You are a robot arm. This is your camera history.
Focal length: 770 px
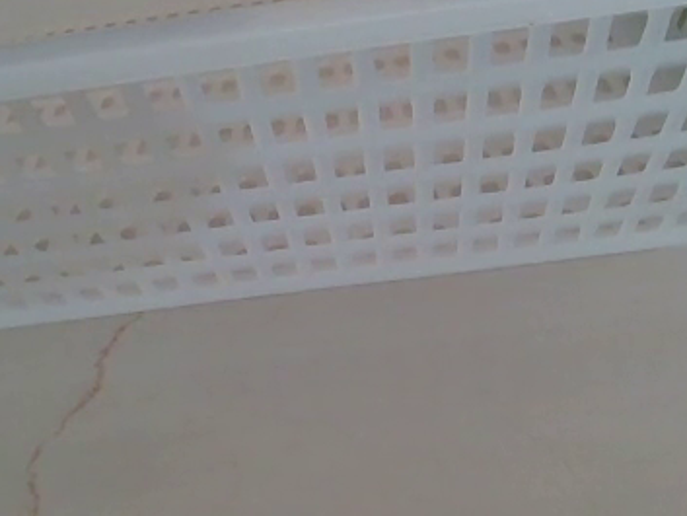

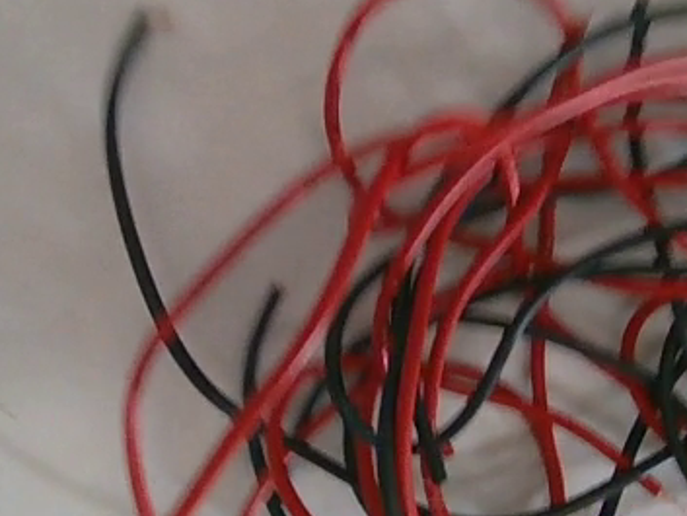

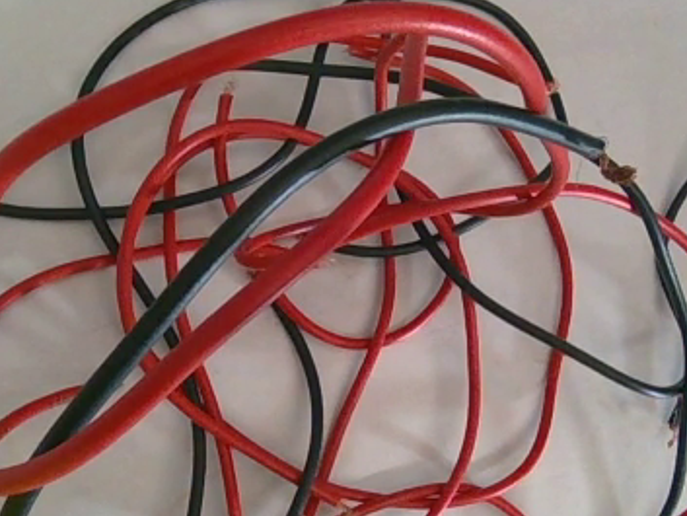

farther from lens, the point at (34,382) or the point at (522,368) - The point at (522,368)
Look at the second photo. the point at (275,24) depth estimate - 175 millimetres
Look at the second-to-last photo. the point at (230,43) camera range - 174 millimetres
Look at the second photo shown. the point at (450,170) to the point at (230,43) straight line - 61 millimetres
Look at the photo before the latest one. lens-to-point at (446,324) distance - 158 millimetres
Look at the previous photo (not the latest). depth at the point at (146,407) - 173 millimetres
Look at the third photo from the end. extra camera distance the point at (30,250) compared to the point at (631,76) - 35 millimetres
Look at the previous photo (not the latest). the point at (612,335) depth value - 183 millimetres
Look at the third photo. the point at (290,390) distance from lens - 204 millimetres
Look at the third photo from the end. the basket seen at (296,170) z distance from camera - 167 millimetres
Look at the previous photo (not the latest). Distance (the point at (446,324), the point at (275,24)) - 78 millimetres
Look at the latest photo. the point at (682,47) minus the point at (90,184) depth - 82 millimetres
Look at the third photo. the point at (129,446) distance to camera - 188 millimetres
